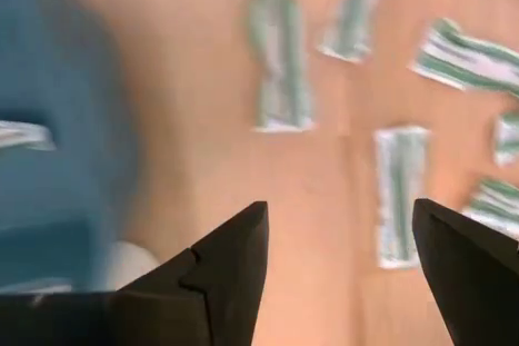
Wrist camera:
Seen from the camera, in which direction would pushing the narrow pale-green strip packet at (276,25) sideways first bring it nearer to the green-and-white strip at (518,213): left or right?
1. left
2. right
2.
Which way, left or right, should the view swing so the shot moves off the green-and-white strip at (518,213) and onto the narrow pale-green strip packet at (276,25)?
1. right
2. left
2.
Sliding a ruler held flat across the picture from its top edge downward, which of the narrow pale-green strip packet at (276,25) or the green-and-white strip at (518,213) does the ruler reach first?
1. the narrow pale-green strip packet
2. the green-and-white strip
1.
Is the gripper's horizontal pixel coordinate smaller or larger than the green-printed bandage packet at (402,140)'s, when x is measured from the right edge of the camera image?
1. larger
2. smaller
1.
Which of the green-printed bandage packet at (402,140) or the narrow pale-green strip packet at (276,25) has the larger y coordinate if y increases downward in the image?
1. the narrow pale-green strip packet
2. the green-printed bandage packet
2.
